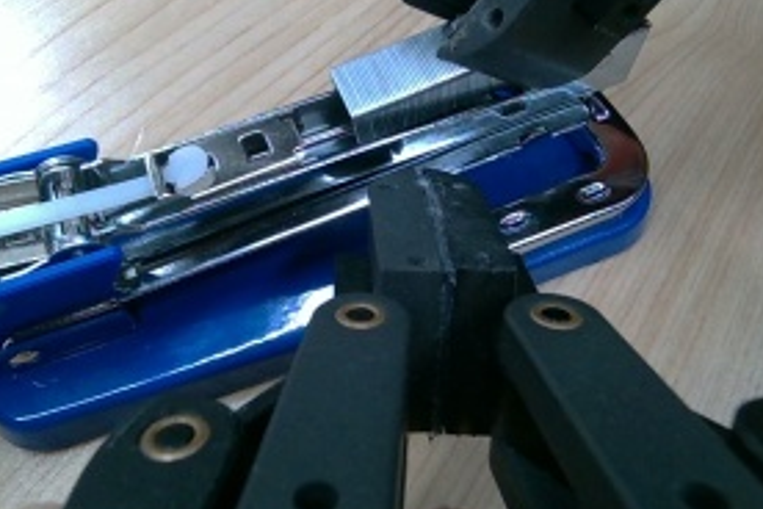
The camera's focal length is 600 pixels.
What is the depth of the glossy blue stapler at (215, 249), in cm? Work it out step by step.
Physical span ≈ 4.3 cm
Edge pixels: (185, 143), (254, 379)
Apparent span = √((254 − 185)² + (379 − 143)²) = 246 px
Depth = focal length × physical span / apparent span = 600 × 4.3 / 246 = 10.5 cm
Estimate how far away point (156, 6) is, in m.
0.172
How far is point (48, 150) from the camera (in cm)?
10.0
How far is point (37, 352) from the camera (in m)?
0.101
